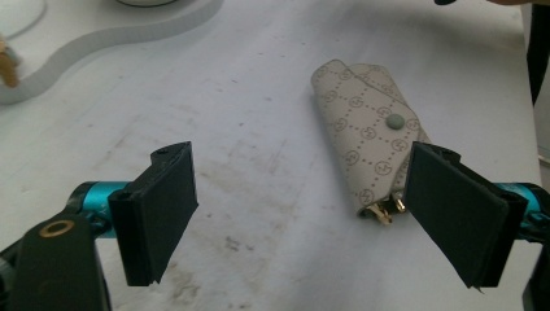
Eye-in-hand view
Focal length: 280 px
**Question:** How far away does the beige key pouch at column 367, row 139 sit from the point where this was shot? Round it.
**Answer:** Approx. 16 cm

**Question:** which one is more distant the surface at column 311, row 192 or the surface at column 200, row 65
**Answer:** The surface at column 200, row 65

**Question:** Estimate how far from the lens the surface at column 468, row 33 is. Round it.
**Answer:** Approx. 28 cm

**Question:** I want to know how far the surface at column 190, row 293 is from the camera. Round it.
**Answer:** Approx. 14 cm

**Question:** Tell me how far into the scene the surface at column 231, row 135 sits, measured from the camera. Round it.
**Answer:** Approx. 19 cm

**Question:** Could you estimate how far the surface at column 520, row 172 is from the camera? Round it.
**Answer:** Approx. 19 cm

**Question:** What's the range from the camera to the surface at column 414, row 118? Round it.
**Answer:** Approx. 16 cm

**Question:** what is distance between the beige key pouch at column 367, row 139 and the surface at column 200, row 65
Round it.
**Answer:** Approx. 15 cm

